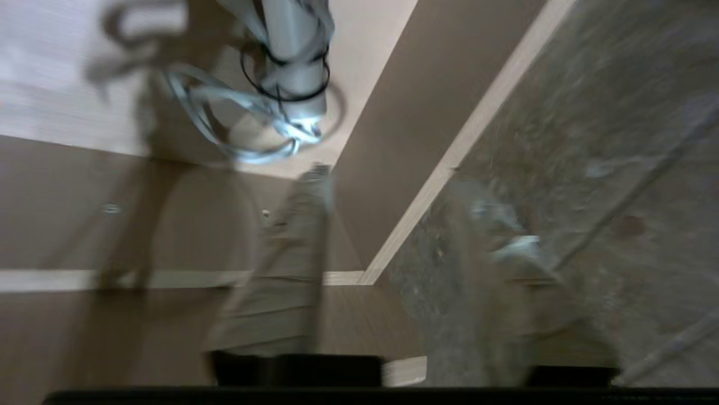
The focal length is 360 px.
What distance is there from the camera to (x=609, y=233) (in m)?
0.268

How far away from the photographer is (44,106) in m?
0.253

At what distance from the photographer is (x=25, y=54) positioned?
230 mm

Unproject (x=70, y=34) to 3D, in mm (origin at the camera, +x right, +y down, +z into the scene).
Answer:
(-189, -110, 232)

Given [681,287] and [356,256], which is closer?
[681,287]

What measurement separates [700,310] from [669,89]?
0.475ft

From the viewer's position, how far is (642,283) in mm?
248

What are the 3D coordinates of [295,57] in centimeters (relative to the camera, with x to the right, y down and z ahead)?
(-4.4, -9.8, 24.1)

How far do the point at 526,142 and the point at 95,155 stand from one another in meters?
0.367

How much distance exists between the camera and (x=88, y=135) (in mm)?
278

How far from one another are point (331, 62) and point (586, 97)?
0.210 m

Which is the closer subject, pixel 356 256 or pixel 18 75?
pixel 18 75

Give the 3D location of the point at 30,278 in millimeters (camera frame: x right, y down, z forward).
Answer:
(-192, 43, 207)

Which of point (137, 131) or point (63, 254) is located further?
point (137, 131)

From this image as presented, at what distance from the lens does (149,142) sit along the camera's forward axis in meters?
0.299

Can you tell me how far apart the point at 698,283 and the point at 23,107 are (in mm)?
462

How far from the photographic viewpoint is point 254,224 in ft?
1.024

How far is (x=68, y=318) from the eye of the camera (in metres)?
0.206

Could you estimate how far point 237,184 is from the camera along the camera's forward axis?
0.335 metres

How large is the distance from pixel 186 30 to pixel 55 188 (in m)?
0.143

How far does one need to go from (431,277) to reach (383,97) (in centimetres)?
21.3
